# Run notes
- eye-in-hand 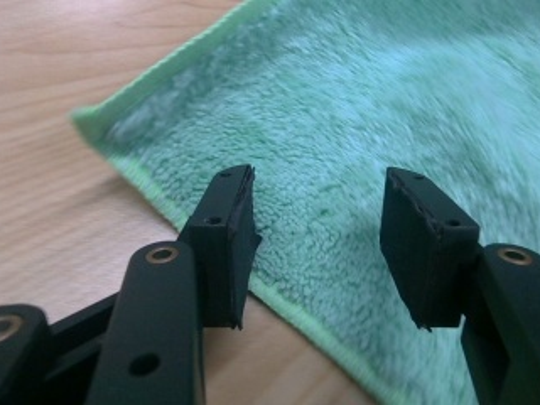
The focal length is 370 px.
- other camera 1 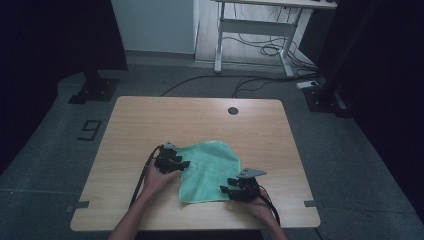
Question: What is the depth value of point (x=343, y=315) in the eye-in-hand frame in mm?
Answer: around 94 millimeters

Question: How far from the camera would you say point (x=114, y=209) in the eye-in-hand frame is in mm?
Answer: around 108 millimeters

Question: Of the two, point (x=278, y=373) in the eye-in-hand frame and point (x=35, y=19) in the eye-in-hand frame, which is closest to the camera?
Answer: point (x=278, y=373) in the eye-in-hand frame

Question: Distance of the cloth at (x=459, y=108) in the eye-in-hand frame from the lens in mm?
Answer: around 141 millimeters

